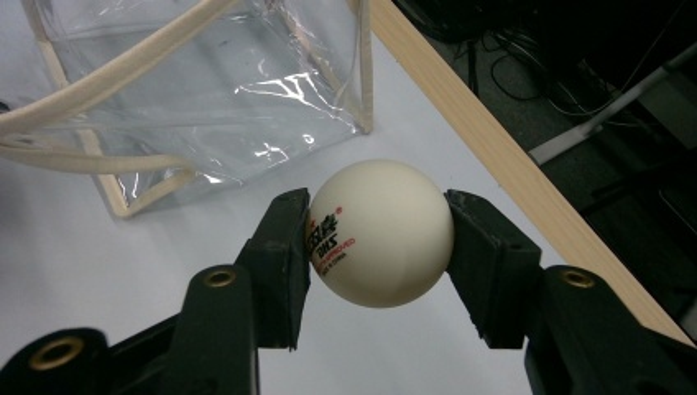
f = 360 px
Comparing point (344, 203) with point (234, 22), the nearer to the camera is point (344, 203).
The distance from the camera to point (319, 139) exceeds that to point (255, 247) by 29.3 cm.
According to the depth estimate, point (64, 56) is 32.6 cm from the camera.
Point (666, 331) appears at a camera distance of 38.7 cm.
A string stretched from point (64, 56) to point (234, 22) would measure 17.0 cm.
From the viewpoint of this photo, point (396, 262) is 8.1 cm away.
